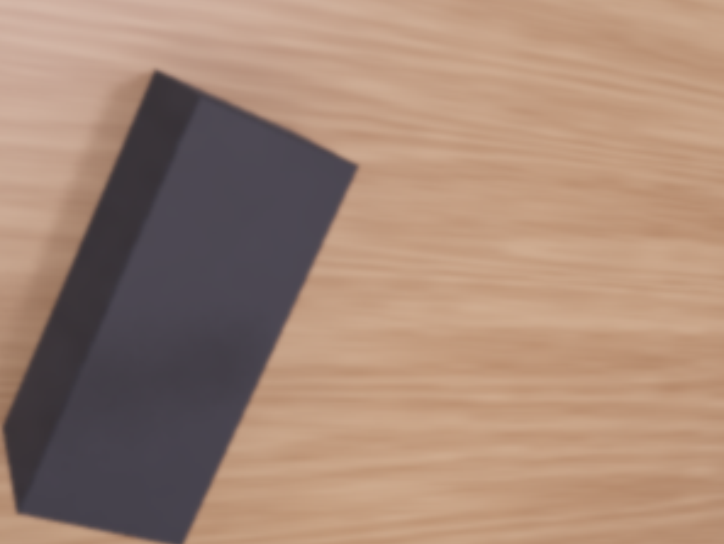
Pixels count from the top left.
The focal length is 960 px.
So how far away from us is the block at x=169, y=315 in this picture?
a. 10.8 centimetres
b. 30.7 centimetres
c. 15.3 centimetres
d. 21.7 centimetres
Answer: d. 21.7 centimetres
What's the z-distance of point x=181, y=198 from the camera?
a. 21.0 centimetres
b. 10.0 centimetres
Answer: a. 21.0 centimetres
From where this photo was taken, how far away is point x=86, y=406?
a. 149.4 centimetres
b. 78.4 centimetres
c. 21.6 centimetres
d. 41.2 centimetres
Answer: c. 21.6 centimetres
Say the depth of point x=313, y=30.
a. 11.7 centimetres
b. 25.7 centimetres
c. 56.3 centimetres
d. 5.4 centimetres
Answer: b. 25.7 centimetres
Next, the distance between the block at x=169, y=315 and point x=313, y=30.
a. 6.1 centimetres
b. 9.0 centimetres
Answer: b. 9.0 centimetres
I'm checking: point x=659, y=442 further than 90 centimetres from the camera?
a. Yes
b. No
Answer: b. No
